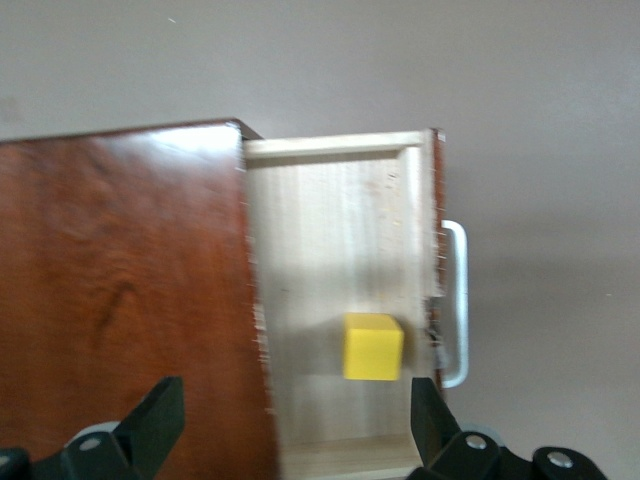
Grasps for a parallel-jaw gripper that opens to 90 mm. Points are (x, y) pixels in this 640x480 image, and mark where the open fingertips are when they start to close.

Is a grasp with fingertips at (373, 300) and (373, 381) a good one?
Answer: Yes

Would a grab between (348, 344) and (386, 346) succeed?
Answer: No

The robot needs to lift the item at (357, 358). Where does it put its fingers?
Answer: [[332, 340], [403, 343]]

